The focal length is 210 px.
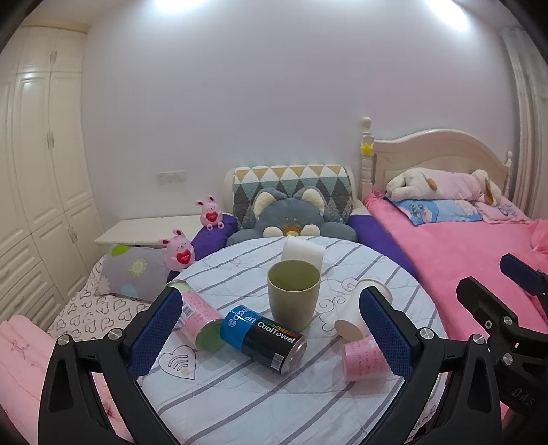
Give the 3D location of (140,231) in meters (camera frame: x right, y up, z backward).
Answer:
(-0.933, -0.060, -1.291)

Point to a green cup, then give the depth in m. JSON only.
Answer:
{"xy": [293, 298], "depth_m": 0.271}

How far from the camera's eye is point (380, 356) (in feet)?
0.648

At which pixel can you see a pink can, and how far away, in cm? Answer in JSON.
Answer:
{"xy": [197, 318], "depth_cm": 26.7}

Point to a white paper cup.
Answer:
[358, 315]

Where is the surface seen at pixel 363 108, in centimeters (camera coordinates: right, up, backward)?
(54.5, 69.2, -109.3)

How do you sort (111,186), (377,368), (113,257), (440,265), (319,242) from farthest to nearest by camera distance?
(111,186)
(113,257)
(440,265)
(319,242)
(377,368)

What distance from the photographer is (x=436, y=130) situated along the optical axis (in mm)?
1069

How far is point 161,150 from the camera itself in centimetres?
126.8

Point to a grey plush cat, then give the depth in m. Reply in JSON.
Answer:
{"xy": [291, 216], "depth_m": 1.031}

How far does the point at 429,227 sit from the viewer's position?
2.837 ft

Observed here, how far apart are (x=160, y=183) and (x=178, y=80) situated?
28.90 inches

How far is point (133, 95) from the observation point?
108.9cm

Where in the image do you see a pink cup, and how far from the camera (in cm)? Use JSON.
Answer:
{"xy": [363, 358], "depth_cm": 20.3}

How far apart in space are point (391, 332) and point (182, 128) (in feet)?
4.771

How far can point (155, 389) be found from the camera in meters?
0.199

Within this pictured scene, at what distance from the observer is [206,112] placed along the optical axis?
3.803 feet

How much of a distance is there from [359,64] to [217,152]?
106.3 cm

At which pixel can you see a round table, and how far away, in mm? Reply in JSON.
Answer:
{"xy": [260, 408], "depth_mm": 191}

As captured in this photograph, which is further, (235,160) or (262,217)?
(235,160)

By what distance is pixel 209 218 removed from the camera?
100.4 centimetres

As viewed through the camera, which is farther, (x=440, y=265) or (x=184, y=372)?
(x=440, y=265)
